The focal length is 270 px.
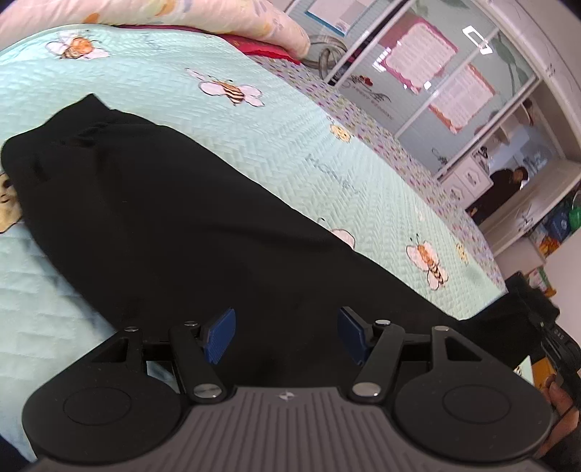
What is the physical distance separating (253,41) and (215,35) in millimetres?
258

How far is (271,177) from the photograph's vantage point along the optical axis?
0.376 metres

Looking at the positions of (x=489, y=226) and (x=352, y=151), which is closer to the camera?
(x=352, y=151)

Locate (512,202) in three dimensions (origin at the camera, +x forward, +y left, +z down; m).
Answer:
(2.454, -2.831, -0.556)

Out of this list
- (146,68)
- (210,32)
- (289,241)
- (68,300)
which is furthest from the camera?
(210,32)

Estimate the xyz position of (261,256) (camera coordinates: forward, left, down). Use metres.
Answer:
(0.248, 0.022, 0.009)

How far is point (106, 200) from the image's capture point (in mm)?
175

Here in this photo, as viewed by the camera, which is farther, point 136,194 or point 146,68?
point 146,68

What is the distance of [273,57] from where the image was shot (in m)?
1.042

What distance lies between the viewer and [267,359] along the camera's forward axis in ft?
0.639

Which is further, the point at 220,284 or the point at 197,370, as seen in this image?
the point at 220,284

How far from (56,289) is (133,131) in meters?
0.164

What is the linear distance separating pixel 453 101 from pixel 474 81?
0.968 ft

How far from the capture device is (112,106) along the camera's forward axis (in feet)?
0.883

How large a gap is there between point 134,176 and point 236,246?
11.1 centimetres

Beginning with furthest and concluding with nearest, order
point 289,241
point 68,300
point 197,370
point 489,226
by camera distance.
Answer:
point 489,226
point 289,241
point 68,300
point 197,370

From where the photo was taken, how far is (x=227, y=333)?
12.2 centimetres

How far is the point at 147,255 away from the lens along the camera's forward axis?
7.13 inches

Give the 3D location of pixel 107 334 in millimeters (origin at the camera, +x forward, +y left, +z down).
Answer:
(143, 117, 58)

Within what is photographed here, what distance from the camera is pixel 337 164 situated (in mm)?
544

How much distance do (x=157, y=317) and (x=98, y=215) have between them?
8.8 cm

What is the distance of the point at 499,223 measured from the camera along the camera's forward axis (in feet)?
8.124

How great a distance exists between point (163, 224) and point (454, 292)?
1.974ft
